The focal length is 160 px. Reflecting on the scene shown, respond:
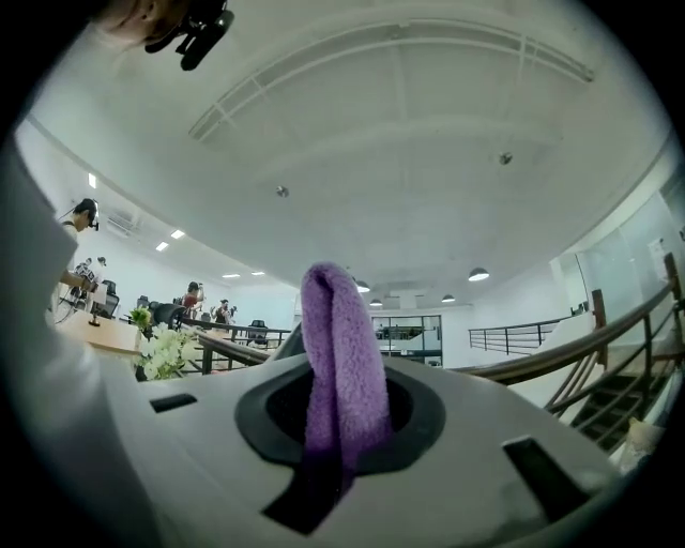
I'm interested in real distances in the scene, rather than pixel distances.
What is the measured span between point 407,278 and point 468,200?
3635 mm

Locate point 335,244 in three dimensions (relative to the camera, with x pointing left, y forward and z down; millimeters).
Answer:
(207, 4235, -646)

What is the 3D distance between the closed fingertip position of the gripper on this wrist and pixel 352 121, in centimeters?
261.1

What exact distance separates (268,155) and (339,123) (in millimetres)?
1246

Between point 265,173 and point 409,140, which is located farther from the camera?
point 265,173

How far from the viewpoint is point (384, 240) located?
4.039 metres

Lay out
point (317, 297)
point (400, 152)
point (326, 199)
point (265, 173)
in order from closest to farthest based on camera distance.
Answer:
point (317, 297) → point (400, 152) → point (265, 173) → point (326, 199)

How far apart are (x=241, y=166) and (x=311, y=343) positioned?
3300mm

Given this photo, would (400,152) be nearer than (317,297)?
No

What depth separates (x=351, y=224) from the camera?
3.594 meters

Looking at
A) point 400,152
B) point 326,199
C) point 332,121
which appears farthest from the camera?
point 326,199

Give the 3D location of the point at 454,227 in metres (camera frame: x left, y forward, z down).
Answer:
(-2.665, 3.330, -0.990)

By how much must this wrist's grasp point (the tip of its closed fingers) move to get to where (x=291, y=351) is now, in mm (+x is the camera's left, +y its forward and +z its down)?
(72, 117, 75)

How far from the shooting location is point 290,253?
3715mm

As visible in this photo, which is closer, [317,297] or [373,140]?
[317,297]

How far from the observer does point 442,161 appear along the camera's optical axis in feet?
6.763

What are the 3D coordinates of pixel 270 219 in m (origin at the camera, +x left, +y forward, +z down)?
(1.475, 2.996, -0.985)

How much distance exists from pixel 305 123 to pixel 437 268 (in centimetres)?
528.4

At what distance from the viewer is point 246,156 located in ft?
6.896

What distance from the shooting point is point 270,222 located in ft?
9.883

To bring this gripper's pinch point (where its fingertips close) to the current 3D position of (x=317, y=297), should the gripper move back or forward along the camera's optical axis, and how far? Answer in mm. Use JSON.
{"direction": "back", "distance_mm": 31}

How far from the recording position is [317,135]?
190.5 centimetres

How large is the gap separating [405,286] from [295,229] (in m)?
4.927

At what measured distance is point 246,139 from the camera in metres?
1.848

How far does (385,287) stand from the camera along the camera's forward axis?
6584mm

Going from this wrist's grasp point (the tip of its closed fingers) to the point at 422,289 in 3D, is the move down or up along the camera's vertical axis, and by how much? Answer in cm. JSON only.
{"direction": "down", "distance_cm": 83.5}

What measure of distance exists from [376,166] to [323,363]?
2904 mm
